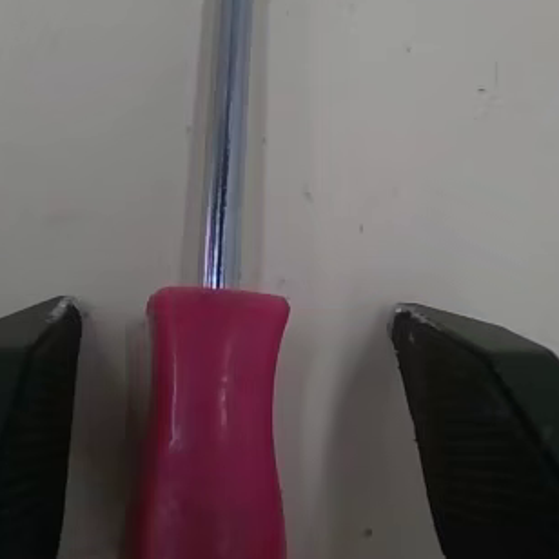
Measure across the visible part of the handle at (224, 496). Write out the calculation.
Physical span ~ 1.7 cm
Opposite edges: (137, 493), (281, 498)
Apparent span = sqrt((281 - 137)**2 + (498 - 493)**2) = 144 px
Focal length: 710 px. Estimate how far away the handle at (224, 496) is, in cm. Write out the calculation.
Depth = focal length * physical span / apparent span = 710 * 1.7 / 144 = 8.4 cm
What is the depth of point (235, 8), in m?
0.111
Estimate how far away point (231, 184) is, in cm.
10.5
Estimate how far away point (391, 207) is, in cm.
10.6
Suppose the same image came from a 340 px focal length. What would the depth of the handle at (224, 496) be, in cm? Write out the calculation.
Depth = focal length * physical span / apparent span = 340 * 1.7 / 144 = 4.0 cm
